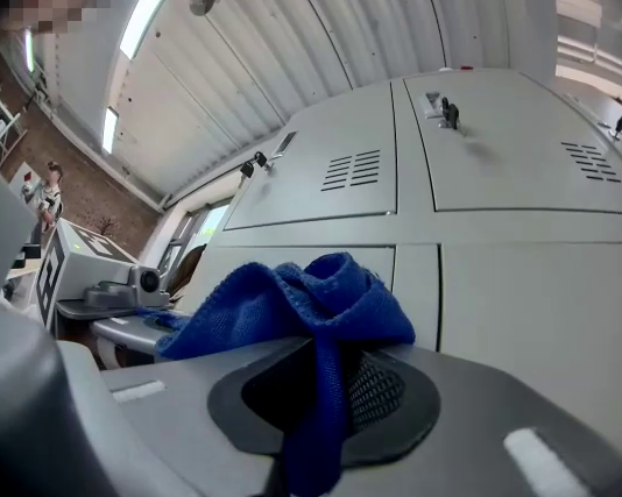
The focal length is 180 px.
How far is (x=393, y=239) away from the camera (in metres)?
0.122

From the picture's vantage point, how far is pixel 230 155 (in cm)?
206.1

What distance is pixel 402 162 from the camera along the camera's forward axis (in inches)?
6.02

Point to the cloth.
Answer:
(304,326)

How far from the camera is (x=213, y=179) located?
2319mm

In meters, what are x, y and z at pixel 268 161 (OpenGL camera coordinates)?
(-0.087, 0.173, -0.327)

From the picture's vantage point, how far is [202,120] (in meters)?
1.616

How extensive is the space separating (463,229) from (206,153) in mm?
2865

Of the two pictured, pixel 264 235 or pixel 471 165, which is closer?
pixel 471 165

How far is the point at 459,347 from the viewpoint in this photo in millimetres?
69

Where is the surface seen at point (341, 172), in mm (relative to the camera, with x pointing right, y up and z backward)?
(35, 88, -192)

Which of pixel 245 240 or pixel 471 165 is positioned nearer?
pixel 471 165

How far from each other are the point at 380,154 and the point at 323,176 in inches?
2.88

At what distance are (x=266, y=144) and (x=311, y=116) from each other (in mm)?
1508

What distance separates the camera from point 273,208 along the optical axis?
0.225m

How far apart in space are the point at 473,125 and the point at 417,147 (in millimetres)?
81

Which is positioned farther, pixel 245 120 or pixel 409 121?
pixel 245 120

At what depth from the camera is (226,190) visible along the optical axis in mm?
2331
